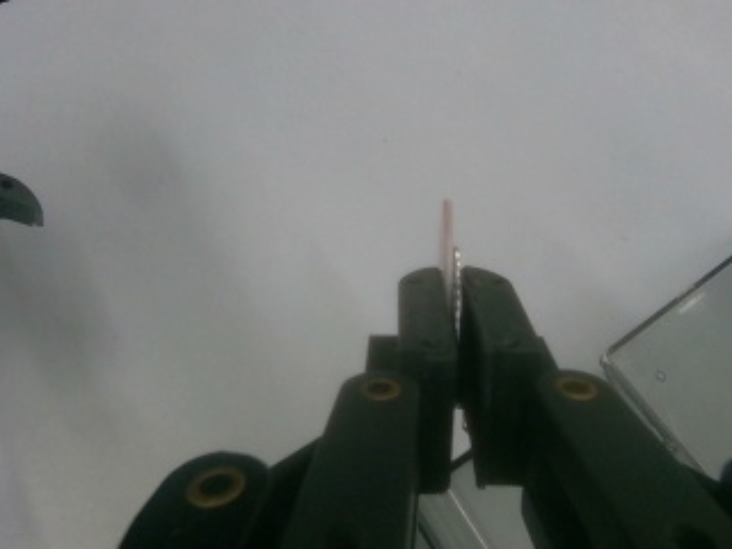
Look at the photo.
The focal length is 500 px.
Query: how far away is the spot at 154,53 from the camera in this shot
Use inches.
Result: 10.7 inches
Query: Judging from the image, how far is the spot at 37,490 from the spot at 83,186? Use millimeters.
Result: 133 millimeters
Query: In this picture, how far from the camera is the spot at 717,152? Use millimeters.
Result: 205 millimeters
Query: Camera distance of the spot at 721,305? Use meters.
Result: 0.178 meters
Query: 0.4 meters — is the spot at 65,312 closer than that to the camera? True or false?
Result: true
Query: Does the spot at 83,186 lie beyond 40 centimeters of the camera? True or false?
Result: false
